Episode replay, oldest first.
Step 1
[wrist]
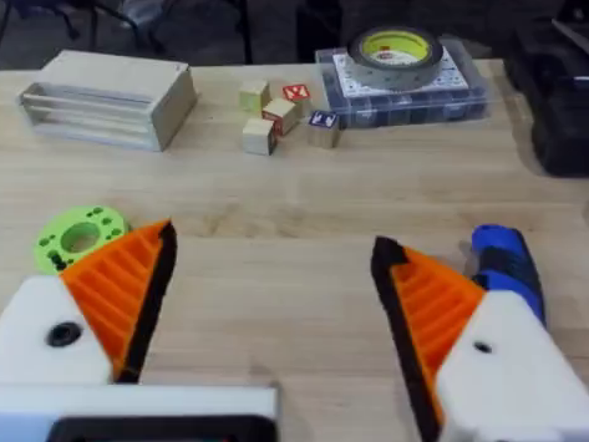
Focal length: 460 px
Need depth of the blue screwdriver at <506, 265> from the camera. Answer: 15.1 in.
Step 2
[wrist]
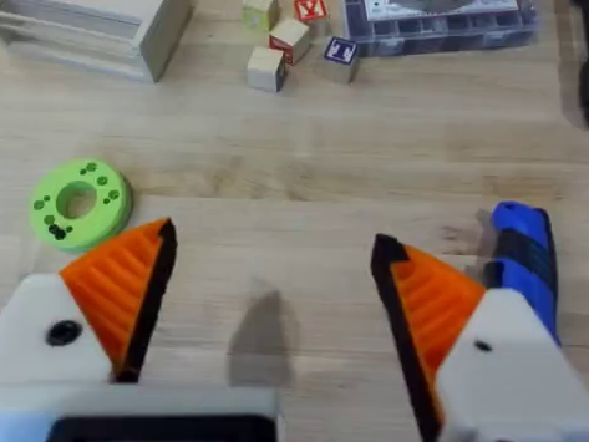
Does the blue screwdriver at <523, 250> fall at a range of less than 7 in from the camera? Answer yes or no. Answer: No.
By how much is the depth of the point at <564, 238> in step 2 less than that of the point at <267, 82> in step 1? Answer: 6.2 in.
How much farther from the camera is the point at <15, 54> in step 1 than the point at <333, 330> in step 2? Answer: 79.6 in.
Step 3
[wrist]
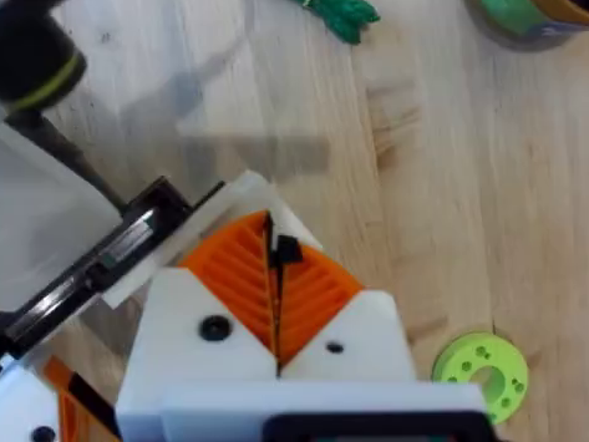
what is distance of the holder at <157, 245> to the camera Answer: 7.4 in.
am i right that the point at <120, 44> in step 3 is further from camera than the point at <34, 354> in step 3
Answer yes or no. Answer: Yes.
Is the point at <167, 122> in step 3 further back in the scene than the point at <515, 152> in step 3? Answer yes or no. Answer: No.
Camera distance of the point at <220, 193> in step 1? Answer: 19.1 in.
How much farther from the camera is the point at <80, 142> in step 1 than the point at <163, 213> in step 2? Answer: 5.0 in.
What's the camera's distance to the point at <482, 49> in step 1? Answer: 82.5 in.
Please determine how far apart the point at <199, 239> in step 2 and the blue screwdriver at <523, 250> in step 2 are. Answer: 10.5 in.
